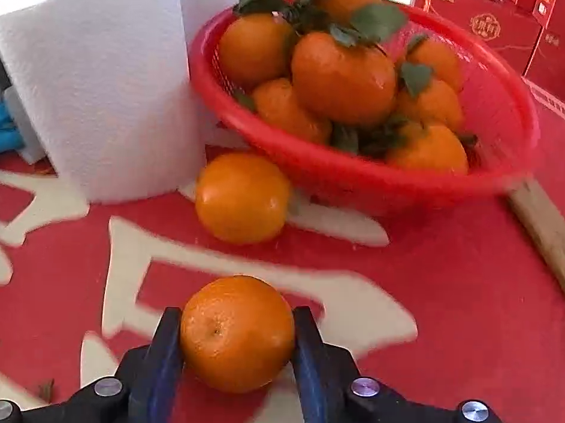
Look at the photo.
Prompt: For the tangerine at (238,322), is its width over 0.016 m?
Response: yes

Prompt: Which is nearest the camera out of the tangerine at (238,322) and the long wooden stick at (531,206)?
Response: tangerine

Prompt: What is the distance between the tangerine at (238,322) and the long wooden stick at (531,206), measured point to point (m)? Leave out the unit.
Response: 0.162

